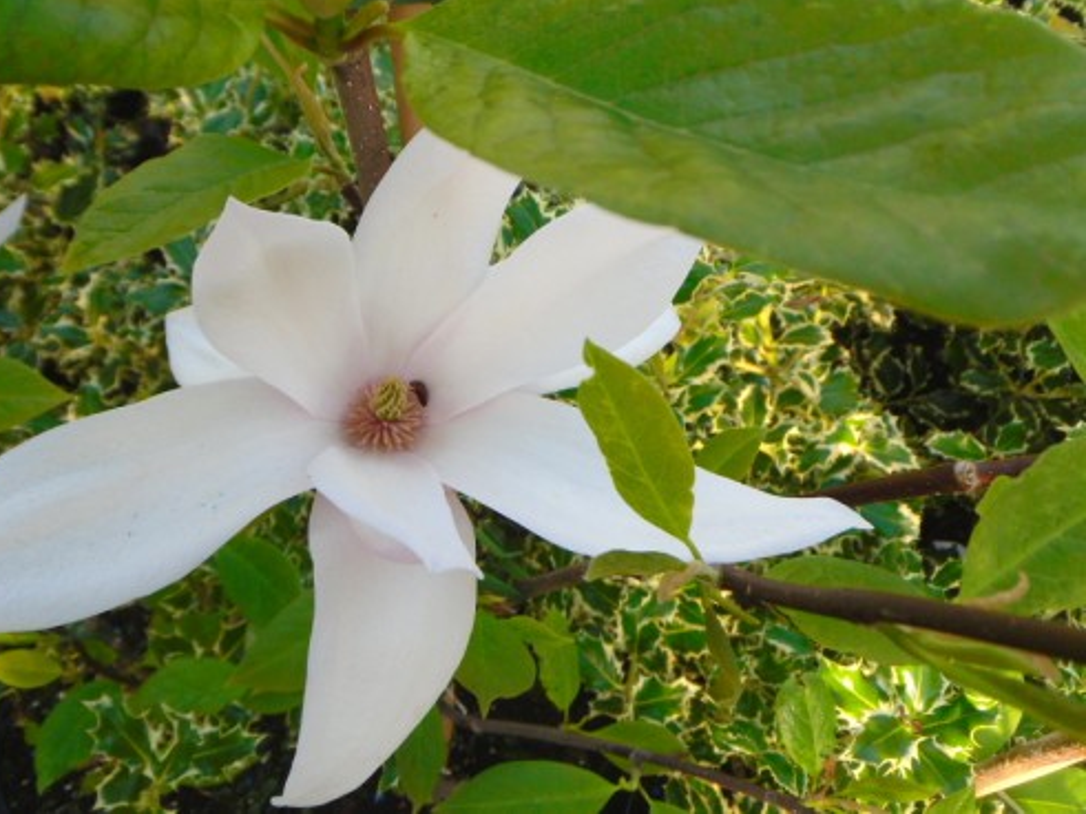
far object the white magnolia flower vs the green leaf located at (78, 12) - The white magnolia flower.
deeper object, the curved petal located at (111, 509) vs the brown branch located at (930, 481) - The brown branch.
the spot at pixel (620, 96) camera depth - 24.2 cm.
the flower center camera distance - 32.6 cm.
